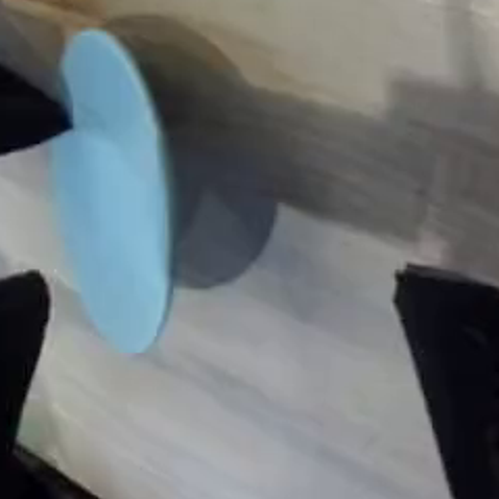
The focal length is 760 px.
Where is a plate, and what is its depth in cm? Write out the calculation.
Position in the image: (113, 184)
Opposite edges: (99, 31), (123, 351)
Apparent span = √((123 − 99)² + (351 − 31)²) = 321 px
Real span ≈ 11.2 cm
Depth = focal length × real span ÷ apparent span = 760 × 11.2 ÷ 321 = 26.5 cm
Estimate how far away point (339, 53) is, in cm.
22.7
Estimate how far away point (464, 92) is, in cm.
21.0
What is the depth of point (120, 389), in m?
0.379
